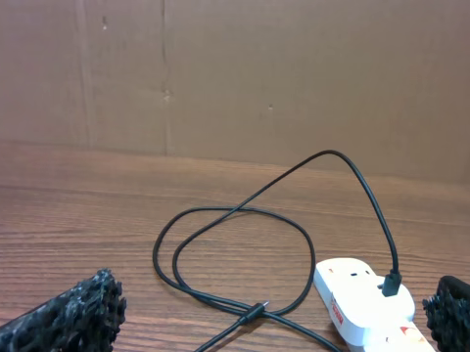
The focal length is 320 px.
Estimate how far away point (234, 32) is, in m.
0.54
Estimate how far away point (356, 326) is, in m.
0.25
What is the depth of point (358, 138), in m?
0.62
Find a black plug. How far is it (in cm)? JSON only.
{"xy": [393, 278], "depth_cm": 26.6}
